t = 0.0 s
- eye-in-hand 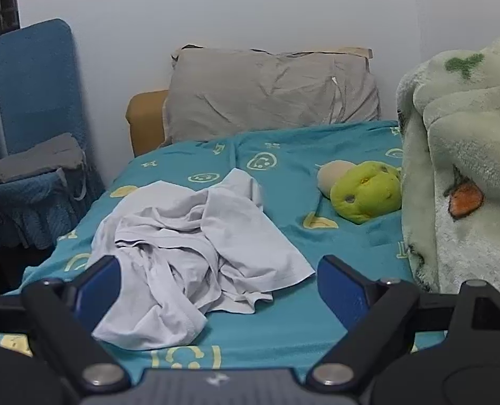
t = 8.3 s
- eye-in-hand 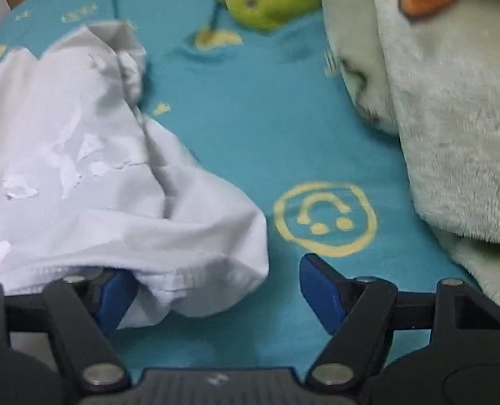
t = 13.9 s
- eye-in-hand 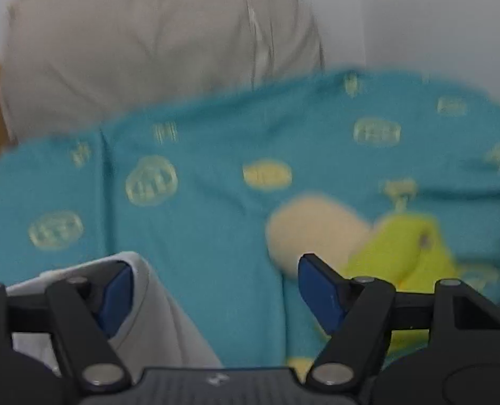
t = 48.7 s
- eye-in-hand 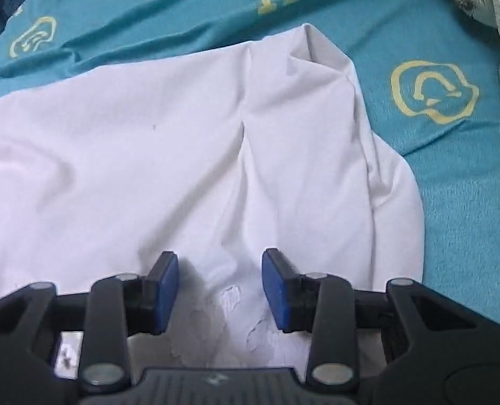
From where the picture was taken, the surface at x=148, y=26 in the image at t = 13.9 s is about 700 mm away.
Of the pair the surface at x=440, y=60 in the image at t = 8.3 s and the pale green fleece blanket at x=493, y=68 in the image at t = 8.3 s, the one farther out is the surface at x=440, y=60 in the image at t = 8.3 s.
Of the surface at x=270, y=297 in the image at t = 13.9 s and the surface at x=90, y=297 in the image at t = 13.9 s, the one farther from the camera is the surface at x=270, y=297 in the image at t = 13.9 s.
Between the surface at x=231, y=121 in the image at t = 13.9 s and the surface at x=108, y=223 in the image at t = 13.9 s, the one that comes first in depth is the surface at x=108, y=223 in the image at t = 13.9 s.
